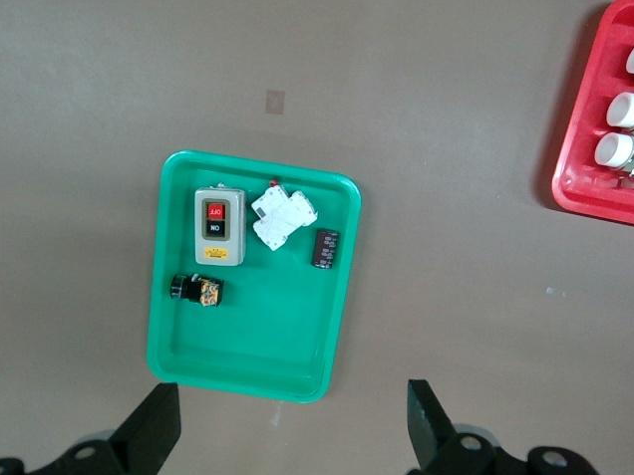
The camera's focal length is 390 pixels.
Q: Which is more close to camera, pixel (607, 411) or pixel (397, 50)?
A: When pixel (607, 411) and pixel (397, 50) are compared by distance to the camera, the closer is pixel (397, 50).
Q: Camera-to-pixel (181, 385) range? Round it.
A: The estimated depth of pixel (181, 385) from the camera is 59 cm.
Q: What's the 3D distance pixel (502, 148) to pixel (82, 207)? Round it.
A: Pixel (82, 207) lies at a distance from pixel (502, 148) of about 58 cm.
